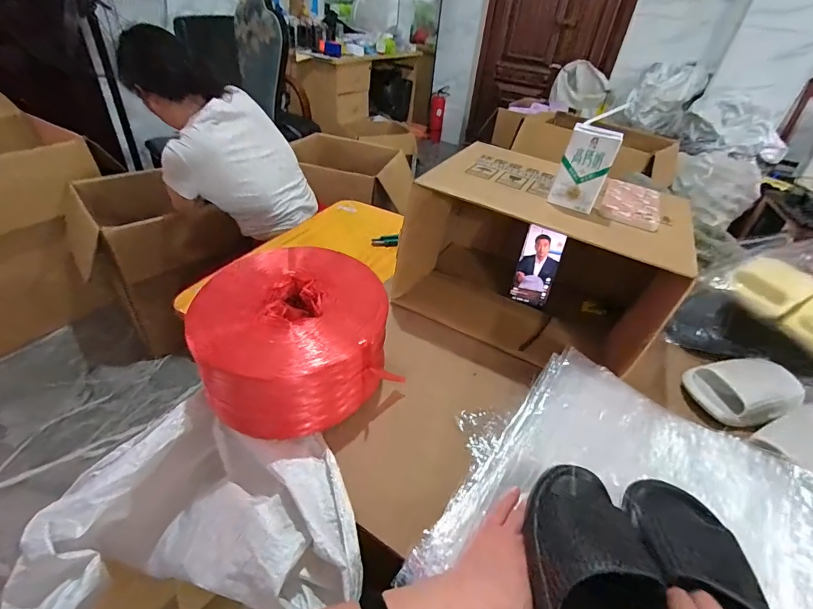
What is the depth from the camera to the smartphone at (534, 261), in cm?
77.6
